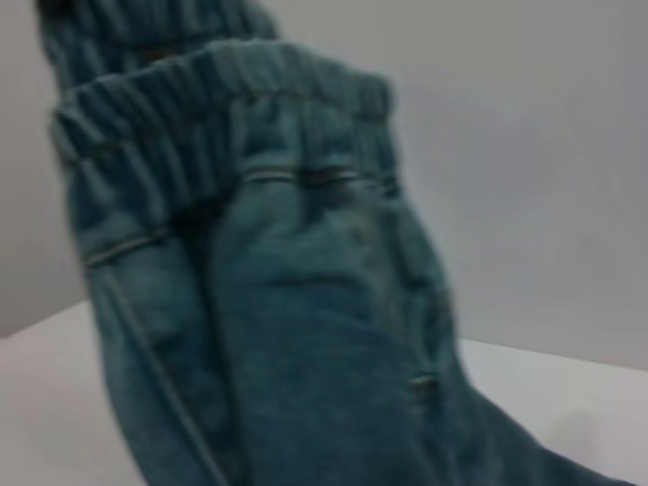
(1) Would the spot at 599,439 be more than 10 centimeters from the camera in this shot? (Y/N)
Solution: Y.
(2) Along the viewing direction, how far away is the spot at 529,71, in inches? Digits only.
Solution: 13.3
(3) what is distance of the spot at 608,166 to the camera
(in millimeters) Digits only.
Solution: 334
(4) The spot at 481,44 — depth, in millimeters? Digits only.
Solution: 346
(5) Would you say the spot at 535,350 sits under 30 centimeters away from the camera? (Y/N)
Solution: N.
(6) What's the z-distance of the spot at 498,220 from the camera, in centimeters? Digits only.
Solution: 38.7
